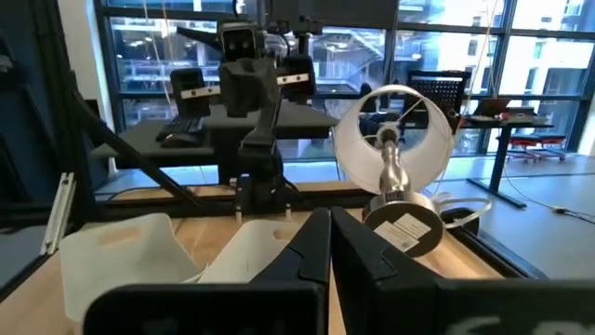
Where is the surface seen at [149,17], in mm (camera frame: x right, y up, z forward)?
(-1640, 1604, 3175)

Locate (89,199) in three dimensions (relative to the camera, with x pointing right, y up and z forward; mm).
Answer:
(-421, -61, 588)

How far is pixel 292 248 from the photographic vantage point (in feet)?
0.238

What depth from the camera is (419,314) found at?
42 millimetres

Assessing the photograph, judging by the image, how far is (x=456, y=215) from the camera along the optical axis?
0.615 meters

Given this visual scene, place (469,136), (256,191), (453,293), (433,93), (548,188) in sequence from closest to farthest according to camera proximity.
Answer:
1. (453,293)
2. (256,191)
3. (433,93)
4. (548,188)
5. (469,136)

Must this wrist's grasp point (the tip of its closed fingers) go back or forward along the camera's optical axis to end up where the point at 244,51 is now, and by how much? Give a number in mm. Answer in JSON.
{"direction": "forward", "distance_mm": 339}

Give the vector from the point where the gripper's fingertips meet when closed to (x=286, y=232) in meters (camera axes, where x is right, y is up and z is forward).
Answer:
(-0.036, -0.080, 0.360)

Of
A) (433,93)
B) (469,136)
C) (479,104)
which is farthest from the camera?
(469,136)

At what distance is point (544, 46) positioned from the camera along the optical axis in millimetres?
3632

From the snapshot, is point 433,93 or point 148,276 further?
point 433,93

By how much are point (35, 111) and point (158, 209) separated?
2.586 m

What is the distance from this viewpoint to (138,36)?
325.1 centimetres

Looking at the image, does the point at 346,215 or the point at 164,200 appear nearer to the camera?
the point at 346,215

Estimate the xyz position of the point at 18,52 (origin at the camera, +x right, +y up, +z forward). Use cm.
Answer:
(-213.2, 86.3, 223.5)

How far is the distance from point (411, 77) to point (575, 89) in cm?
322.8

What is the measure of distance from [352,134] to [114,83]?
3.462 m

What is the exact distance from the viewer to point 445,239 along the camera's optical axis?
572 mm

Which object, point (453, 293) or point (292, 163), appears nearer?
point (453, 293)

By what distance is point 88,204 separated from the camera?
0.589 metres

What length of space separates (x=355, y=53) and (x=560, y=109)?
2.830 meters

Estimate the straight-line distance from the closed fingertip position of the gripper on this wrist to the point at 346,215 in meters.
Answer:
0.012

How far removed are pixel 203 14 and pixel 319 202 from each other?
3.246 m

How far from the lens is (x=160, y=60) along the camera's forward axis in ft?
10.900

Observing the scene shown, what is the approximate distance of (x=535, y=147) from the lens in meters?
3.835

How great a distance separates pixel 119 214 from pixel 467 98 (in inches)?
97.05

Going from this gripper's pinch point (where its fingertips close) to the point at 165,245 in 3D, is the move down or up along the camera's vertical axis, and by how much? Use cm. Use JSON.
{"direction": "down", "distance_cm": 10.0}
